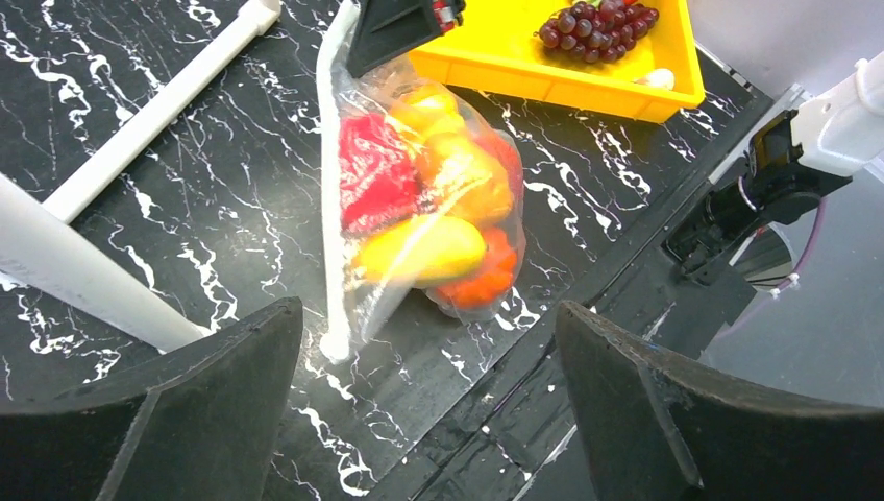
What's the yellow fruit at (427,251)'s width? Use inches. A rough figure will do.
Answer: around 2in
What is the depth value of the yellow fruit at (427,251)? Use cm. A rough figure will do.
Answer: around 34cm
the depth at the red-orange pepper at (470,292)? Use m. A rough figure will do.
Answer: around 0.39m
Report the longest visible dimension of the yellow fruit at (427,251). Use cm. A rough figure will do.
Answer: around 9cm
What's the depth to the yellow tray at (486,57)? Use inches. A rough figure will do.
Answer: around 20in
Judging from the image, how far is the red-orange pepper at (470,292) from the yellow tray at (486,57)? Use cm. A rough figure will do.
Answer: around 27cm
